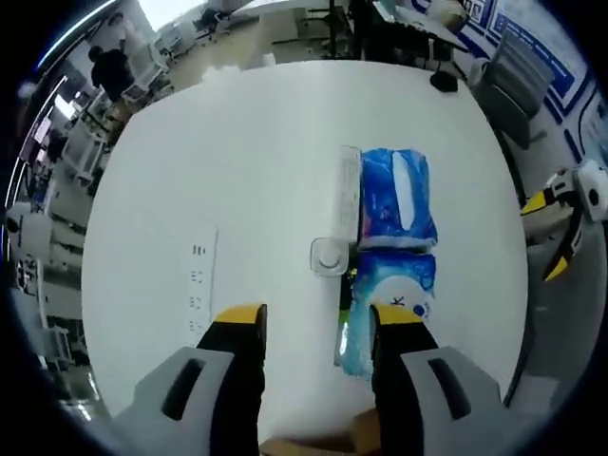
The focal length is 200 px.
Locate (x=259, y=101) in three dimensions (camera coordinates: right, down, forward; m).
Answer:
(-0.112, -0.255, 0.369)

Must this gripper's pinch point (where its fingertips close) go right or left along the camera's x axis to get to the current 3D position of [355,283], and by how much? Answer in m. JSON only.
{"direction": "right", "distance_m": 0.048}

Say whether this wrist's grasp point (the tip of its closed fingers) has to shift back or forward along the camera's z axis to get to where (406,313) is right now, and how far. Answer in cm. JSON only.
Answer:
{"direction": "back", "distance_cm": 3.6}

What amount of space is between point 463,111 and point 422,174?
320 mm

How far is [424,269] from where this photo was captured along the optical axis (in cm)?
18.6

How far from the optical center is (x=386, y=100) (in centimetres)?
33.9

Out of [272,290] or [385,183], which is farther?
[272,290]

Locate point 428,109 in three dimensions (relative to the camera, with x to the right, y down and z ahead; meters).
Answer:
(0.247, -0.232, 0.326)

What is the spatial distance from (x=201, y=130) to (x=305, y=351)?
46.0 cm

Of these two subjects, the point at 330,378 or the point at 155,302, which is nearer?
the point at 330,378

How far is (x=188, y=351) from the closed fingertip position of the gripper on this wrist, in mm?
84

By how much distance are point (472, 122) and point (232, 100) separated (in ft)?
1.85

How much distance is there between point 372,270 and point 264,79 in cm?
47.8

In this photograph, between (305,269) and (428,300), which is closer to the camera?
(428,300)

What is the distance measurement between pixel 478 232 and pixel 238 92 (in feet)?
1.88

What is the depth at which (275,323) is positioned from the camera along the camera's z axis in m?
0.24

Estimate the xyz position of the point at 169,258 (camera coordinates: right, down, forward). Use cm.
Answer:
(-24.9, 6.9, 28.3)

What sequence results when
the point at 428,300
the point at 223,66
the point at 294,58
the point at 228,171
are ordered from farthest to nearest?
the point at 223,66, the point at 294,58, the point at 228,171, the point at 428,300

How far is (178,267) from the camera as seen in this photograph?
277 mm

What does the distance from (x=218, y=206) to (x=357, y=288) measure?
0.24 metres

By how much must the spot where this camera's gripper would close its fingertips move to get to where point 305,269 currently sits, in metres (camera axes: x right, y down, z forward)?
(-0.006, 0.015, 0.137)

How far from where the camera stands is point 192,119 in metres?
0.38

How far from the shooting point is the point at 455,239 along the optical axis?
250 mm

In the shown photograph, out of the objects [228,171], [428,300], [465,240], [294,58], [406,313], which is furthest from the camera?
[294,58]

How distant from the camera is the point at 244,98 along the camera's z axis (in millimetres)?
379

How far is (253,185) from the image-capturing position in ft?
1.00

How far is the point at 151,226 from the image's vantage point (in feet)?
1.01
